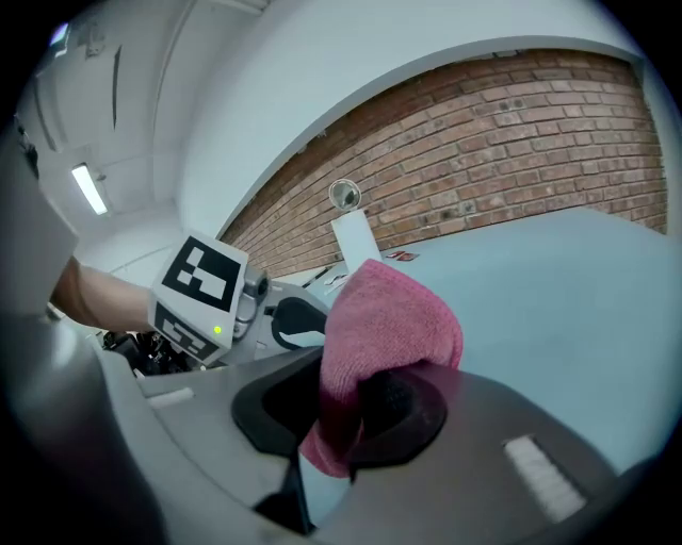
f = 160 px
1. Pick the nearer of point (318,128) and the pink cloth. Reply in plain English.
The nearer to the camera, of point (318,128) and the pink cloth, is the pink cloth.
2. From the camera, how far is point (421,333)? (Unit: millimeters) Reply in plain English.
Measured from the camera, point (421,333) is 72mm away.
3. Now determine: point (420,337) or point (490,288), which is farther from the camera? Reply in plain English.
Between point (420,337) and point (490,288), the object deeper in the scene is point (490,288).
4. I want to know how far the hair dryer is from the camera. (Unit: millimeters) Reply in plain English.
No hair dryer in view, so I can't say.
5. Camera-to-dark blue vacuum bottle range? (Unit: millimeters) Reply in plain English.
I don't see a dark blue vacuum bottle.
